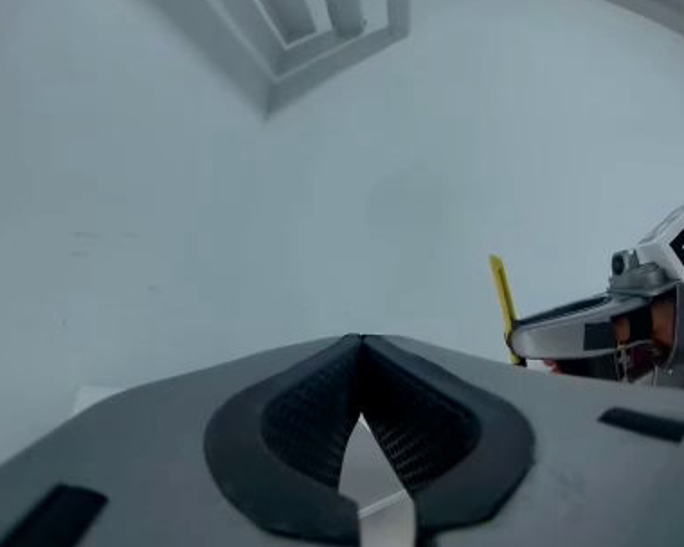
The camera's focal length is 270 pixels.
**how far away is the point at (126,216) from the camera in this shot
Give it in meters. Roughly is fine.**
0.51 meters

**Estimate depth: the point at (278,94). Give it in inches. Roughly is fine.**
36 inches

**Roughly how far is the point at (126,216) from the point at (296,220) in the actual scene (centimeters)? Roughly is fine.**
54 centimeters

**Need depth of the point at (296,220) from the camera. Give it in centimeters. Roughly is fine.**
94 centimeters

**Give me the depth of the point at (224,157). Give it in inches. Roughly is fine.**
30 inches

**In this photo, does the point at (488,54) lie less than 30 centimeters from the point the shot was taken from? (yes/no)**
no

